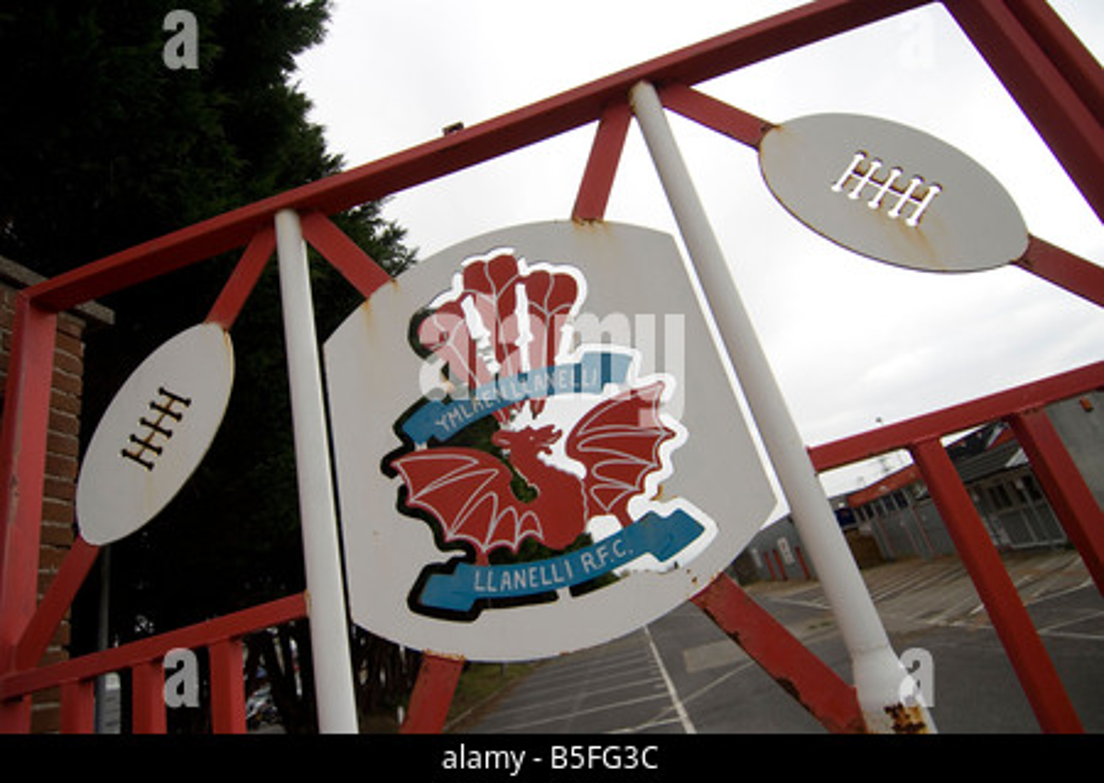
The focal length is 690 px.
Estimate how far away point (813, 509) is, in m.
1.26
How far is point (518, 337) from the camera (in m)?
1.62
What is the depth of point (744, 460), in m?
1.39
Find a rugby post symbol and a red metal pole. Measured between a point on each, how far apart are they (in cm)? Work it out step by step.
Rugby post symbol: pixel (891, 195), depth ~ 149.4 cm
Red metal pole: pixel (997, 590), depth ~ 119.3 cm
Difference in the image plane ~ 76.7 cm
Depth difference = 149.4 - 119.3 = 30.1 cm
Total distance = sqrt(difference in the image plane**2 + depth difference**2) = sqrt(76.7**2 + 30.1**2) = 82.4 cm
